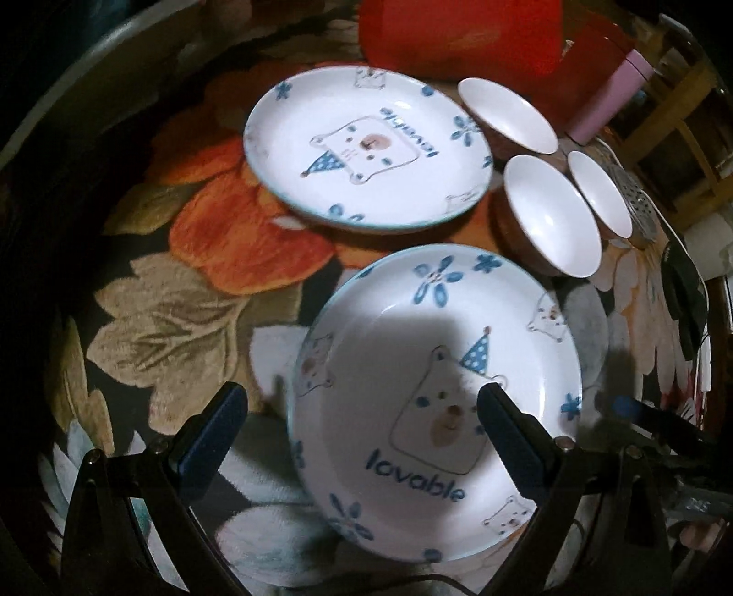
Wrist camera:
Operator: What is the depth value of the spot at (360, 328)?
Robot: ~15.7 cm
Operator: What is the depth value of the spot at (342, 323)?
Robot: ~14.6 cm
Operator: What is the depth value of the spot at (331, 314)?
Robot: ~13.5 cm
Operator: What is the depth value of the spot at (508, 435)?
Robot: ~8.0 cm
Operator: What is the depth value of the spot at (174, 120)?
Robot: ~18.8 cm
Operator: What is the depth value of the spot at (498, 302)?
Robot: ~17.4 cm
